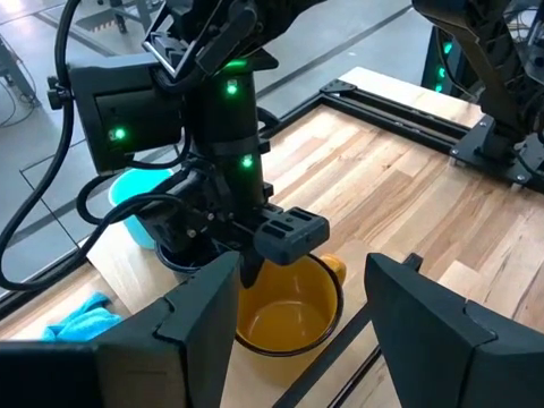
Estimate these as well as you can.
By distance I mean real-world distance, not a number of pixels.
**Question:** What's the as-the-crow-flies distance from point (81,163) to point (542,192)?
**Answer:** 2.407 m.

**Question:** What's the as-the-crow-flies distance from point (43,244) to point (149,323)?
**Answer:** 2.137 m.

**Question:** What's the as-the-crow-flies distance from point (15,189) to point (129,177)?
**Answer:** 2.151 m.

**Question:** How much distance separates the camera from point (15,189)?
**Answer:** 2.201 m.

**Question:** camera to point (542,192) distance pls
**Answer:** 0.568 m.

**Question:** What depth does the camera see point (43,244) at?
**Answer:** 1.864 m.

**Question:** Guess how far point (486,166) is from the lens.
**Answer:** 0.598 m.

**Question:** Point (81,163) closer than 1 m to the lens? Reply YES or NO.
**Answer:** NO.

